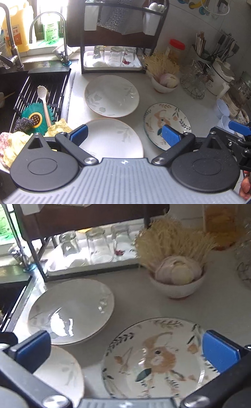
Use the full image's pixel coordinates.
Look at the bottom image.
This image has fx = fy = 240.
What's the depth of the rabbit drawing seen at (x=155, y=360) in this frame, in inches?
15.4

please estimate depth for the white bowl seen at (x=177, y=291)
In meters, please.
0.440

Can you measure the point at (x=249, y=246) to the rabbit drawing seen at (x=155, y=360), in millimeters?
292

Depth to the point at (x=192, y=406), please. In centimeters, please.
5.7

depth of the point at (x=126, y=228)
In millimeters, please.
584

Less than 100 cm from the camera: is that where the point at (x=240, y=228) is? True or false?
true

